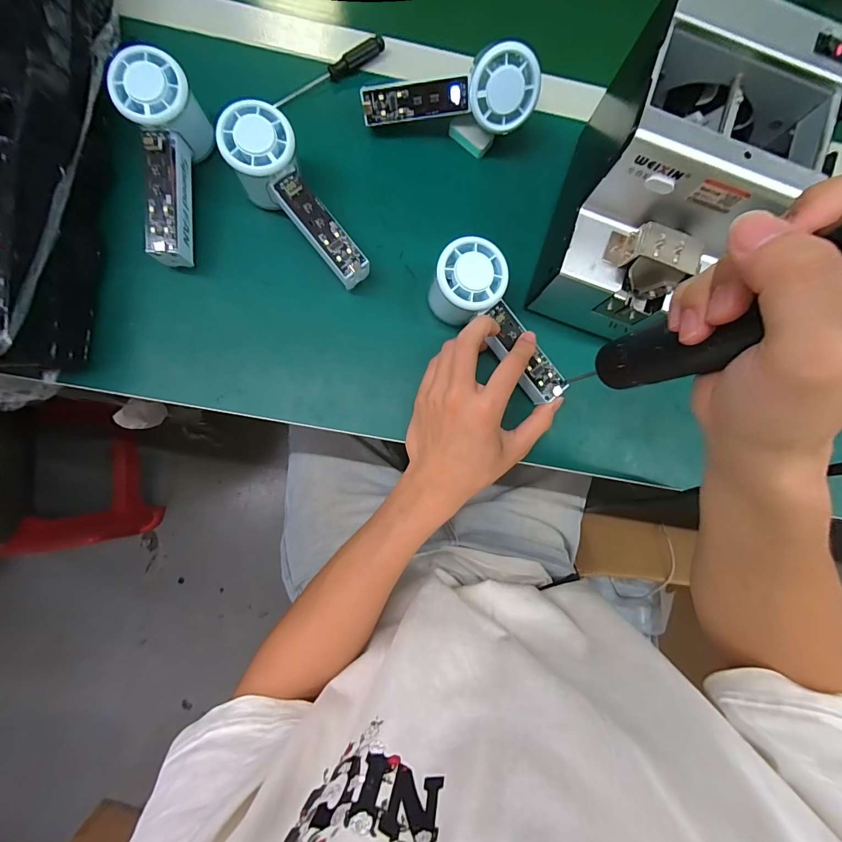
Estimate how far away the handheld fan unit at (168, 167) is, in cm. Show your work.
Opposite edges: (140, 44), (193, 268)
Real span ≈ 19.5 cm
Apparent span = sqrt((193 - 140)^2 + (268 - 44)^2) = 230 px
Focal length ≈ 380 px
Depth = focal length * real span / apparent span = 380 * 19.5 / 230 = 32.2 cm
